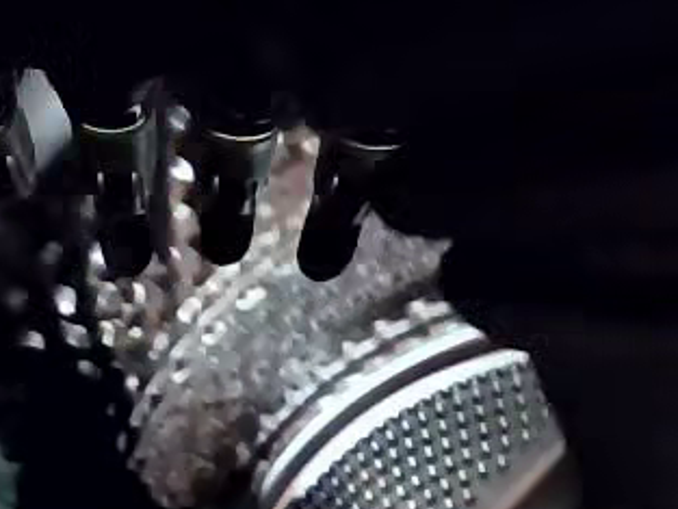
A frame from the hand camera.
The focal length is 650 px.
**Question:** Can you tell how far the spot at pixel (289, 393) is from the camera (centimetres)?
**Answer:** 50 cm

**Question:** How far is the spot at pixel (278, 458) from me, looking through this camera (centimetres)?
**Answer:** 51 cm

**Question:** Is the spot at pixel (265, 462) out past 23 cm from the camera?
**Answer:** Yes

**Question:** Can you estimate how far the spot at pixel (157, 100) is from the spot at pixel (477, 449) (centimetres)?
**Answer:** 46 cm

